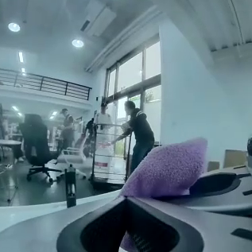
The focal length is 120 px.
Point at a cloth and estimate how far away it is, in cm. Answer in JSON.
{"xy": [167, 168], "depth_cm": 9.4}
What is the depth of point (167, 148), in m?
0.105
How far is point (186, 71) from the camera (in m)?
2.314
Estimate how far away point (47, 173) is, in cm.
187.5
